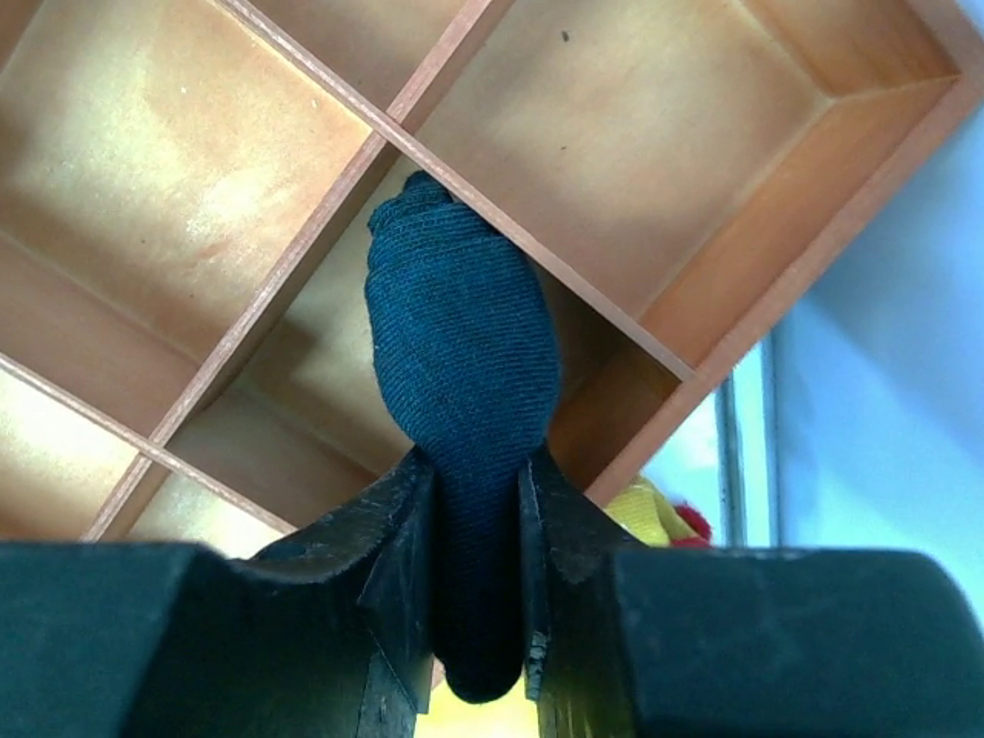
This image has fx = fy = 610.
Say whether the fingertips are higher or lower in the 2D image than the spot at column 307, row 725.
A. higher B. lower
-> A
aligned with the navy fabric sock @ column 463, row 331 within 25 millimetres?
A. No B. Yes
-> A
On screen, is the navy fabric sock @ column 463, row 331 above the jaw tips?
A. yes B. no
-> A
